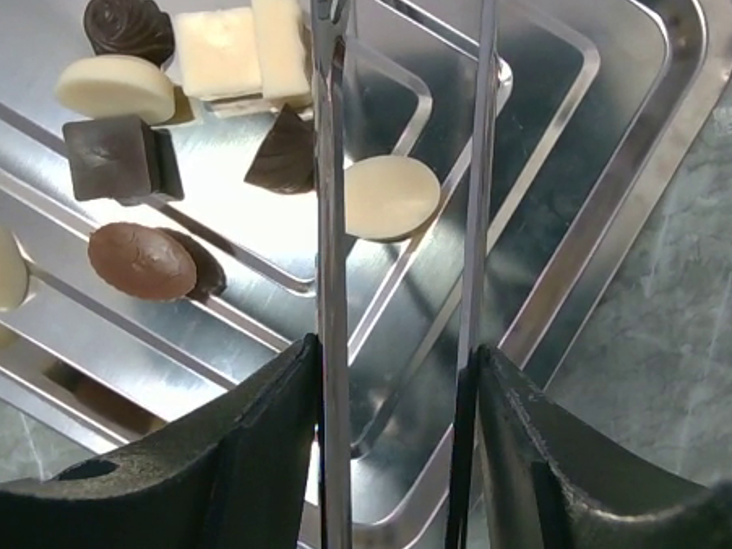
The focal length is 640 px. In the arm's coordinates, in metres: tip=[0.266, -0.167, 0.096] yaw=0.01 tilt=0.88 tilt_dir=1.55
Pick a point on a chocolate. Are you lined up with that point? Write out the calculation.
Chocolate: at (124, 25)
Where the gripper would land, going straight down: (399, 330)
Gap right in the image ≈ -0.094 m
Gap up in the image ≈ 0.103 m
Image right, in the arm's axes = (cos(yaw), sin(yaw)) = (cos(0.01), sin(0.01)) = (1.000, 0.010)
Image up, in the arm's axes = (-sin(yaw), cos(yaw)) = (-0.010, 1.000)
Move = gap right × image right + gap up × image up = -0.094 × (1.000, 0.010) + 0.103 × (-0.010, 1.000) = (-0.095, 0.102) m
New position = tip + move = (0.266, -0.167) + (-0.095, 0.102) = (0.171, -0.065) m
Length of the move = √((-0.095)² + 0.102²) = 0.139 m
Lined up (within 0.02 m)? 0.139 ≥ 0.02, so no
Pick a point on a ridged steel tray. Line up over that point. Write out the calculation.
Ridged steel tray: at (617, 25)
Where the gripper would land, going straight down: (399, 330)
Gap right in the image ≈ 0.078 m
Gap up in the image ≈ 0.113 m
Image right, in the arm's axes = (cos(yaw), sin(yaw)) = (cos(0.01), sin(0.01)) = (1.000, 0.010)
Image up, in the arm's axes = (-sin(yaw), cos(yaw)) = (-0.010, 1.000)
Move = gap right × image right + gap up × image up = 0.078 × (1.000, 0.010) + 0.113 × (-0.010, 1.000) = (0.077, 0.114) m
New position = tip + move = (0.266, -0.167) + (0.077, 0.114) = (0.343, -0.053) m
Length of the move = √(0.077² + 0.114²) = 0.138 m
Lined up already (within 0.02 m)? 0.138 ≥ 0.02, so no
